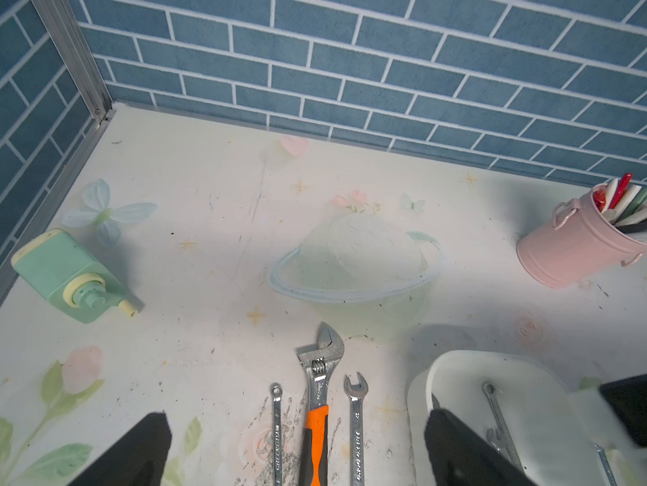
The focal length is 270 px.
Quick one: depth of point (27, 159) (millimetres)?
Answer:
Its depth is about 364 mm.
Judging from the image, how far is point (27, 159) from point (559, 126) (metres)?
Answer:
~0.875 m
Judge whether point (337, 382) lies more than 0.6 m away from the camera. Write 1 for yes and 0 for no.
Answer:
0
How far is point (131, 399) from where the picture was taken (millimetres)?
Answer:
Close to 258 mm.
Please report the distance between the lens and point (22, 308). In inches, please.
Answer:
Maybe 10.8 in.
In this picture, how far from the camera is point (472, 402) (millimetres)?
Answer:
I'd estimate 336 mm.
